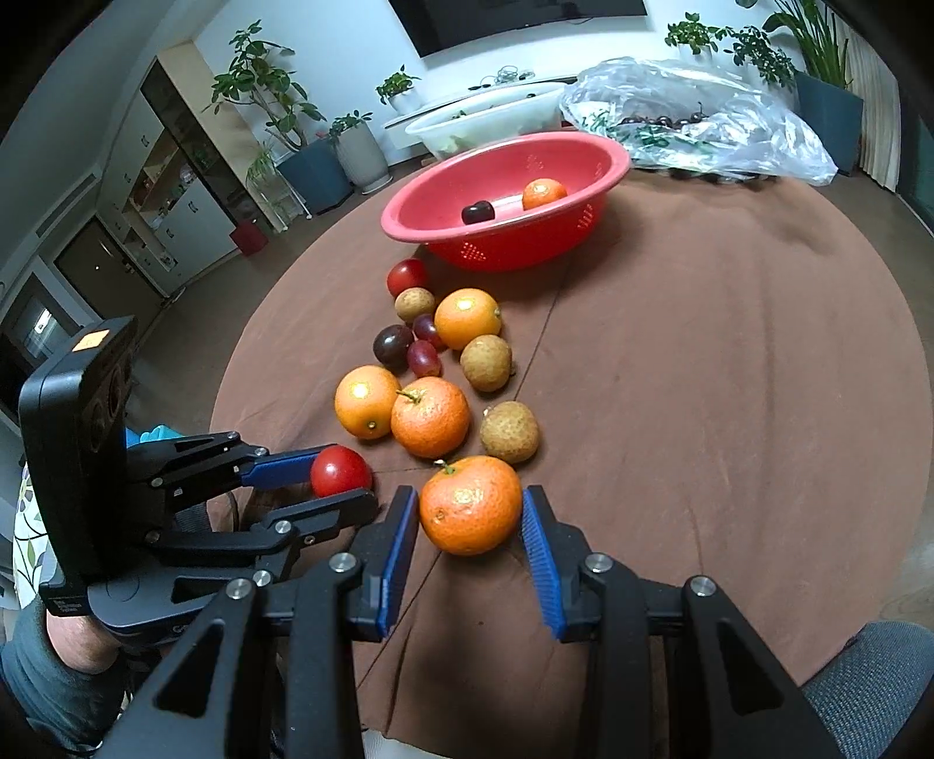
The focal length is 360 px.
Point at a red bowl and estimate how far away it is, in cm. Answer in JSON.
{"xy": [588, 164], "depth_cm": 23.4}
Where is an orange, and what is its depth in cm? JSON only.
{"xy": [471, 504], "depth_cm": 10.8}
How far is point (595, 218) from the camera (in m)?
0.203
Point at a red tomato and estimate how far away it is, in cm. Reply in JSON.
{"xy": [338, 470], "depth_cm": 16.0}
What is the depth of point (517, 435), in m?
0.145
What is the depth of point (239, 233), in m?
2.343
